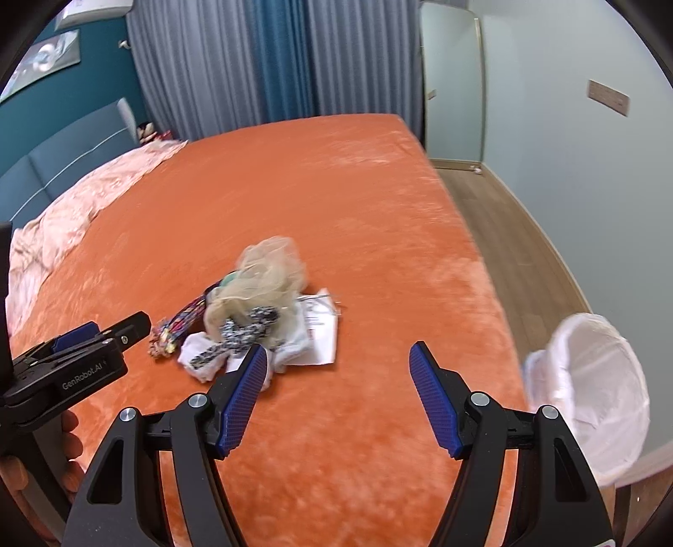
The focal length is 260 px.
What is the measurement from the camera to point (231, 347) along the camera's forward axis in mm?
262

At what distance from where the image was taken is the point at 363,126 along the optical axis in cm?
105.4

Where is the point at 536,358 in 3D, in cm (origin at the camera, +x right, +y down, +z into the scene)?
(27.8, 10.5, 27.7)

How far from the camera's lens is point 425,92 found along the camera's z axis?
1465 mm

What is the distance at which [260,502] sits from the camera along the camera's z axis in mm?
189

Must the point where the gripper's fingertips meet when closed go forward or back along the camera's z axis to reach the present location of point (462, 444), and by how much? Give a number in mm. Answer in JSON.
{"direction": "back", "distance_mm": 67}

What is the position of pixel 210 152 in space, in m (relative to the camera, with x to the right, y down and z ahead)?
(-0.631, -0.647, 1.064)

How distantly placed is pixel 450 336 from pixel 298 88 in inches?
75.78

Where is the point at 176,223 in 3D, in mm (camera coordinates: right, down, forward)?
(-435, -161, 593)

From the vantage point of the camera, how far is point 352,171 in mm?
672

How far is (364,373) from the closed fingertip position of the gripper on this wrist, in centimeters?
17.5

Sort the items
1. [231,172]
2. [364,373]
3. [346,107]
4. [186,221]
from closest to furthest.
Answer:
[364,373], [186,221], [231,172], [346,107]

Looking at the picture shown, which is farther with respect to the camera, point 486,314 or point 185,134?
point 185,134

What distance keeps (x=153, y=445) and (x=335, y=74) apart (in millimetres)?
2057

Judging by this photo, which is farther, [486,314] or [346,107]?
[346,107]

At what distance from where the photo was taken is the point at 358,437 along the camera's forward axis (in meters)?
0.236

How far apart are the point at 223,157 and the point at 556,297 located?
1.598m

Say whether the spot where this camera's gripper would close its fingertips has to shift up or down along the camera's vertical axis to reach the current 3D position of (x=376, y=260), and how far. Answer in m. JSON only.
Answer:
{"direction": "up", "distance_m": 0.073}

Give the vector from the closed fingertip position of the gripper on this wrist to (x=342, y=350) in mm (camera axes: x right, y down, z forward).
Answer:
(4, 46, 183)

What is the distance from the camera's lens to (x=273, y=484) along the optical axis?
0.668 ft

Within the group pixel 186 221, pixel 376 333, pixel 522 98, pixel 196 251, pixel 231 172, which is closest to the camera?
pixel 376 333

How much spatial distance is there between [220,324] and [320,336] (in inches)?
4.89

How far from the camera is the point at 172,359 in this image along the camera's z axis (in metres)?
0.315

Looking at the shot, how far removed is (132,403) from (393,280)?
439 mm

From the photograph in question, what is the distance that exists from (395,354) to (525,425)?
23.7 centimetres

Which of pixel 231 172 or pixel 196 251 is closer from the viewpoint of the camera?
pixel 196 251

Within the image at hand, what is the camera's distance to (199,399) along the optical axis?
0.076 metres
